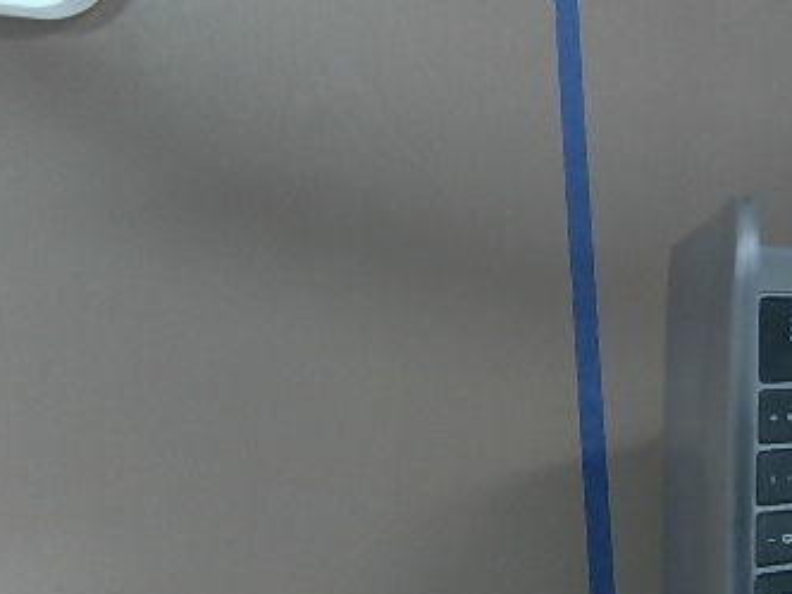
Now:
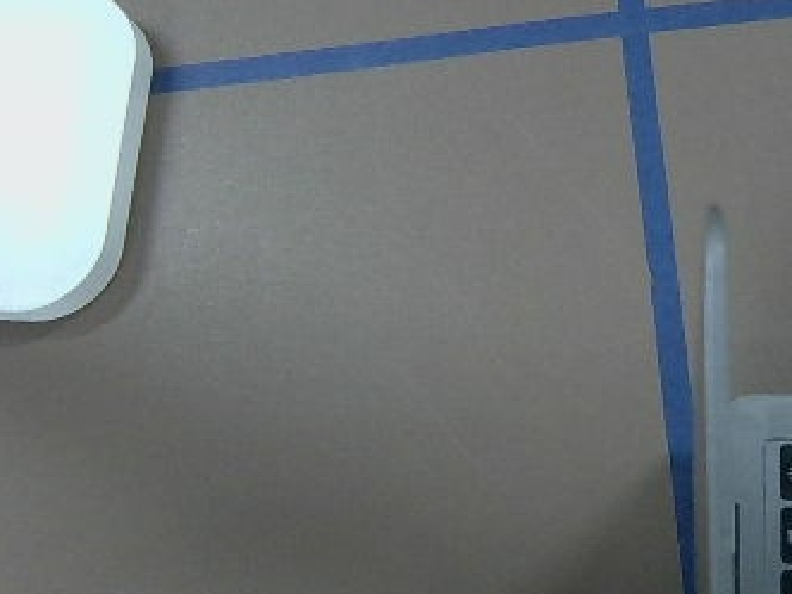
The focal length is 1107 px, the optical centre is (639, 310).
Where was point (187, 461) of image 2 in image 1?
[175, 139]
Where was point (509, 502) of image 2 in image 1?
[435, 183]
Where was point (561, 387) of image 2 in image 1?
[480, 96]
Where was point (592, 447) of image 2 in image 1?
[503, 144]
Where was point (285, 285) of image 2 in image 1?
[254, 1]
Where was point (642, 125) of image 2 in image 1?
out of view
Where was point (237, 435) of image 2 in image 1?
[216, 120]
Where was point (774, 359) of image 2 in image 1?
[650, 82]
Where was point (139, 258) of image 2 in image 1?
out of view
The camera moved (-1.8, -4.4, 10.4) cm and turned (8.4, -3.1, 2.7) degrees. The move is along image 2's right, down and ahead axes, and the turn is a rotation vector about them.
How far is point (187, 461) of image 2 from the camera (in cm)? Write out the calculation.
Match in image 1: (175, 139)
Lens distortion: small
Corrected for the turn = (175, 139) rotated by (-8.4, 3.1, -2.7) degrees = (245, 324)
Parallax in y = 324 - 461 = -137 px
Pixels from centre = 324 - 310 = 14 px
Depth = (focal length * move down - pixels from centre * move ahead) / parallax = (1107 * (-4.4) - 14 * 10.4) / (-137) = (-4870.8 - 145.6) / (-137) = -5016.4 / (-137) = 36.6 cm
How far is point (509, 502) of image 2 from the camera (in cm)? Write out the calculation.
Match in image 1: (435, 183)
Lens distortion: small
Corrected for the turn = (435, 183) rotated by (-8.4, 3.1, -2.7) degrees = (496, 354)
Parallax in y = 354 - 502 = -148 px
Pixels from centre = 354 - 310 = 44 px
Depth = (focal length * move down - pixels from centre * move ahead) / parallax = (1107 * (-4.4) - 44 * 10.4) / (-148) = (-4870.8 - 457.6) / (-148) = -5328.4 / (-148) = 36.0 cm
